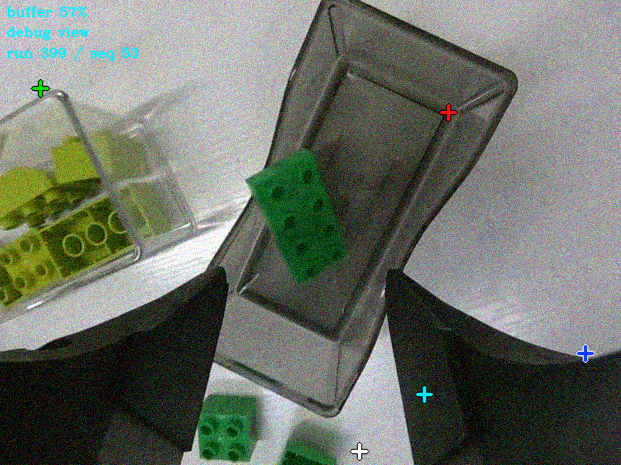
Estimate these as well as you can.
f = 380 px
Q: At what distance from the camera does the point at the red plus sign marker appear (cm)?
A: about 20.0cm
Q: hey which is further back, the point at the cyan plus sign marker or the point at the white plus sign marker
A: the point at the white plus sign marker
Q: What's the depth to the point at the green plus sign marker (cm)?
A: about 22.4cm
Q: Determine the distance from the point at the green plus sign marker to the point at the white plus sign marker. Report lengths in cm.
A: about 29.6cm
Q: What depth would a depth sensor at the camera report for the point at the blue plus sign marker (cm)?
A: about 21.4cm
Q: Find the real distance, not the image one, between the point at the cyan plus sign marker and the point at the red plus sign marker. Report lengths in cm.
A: about 15.4cm
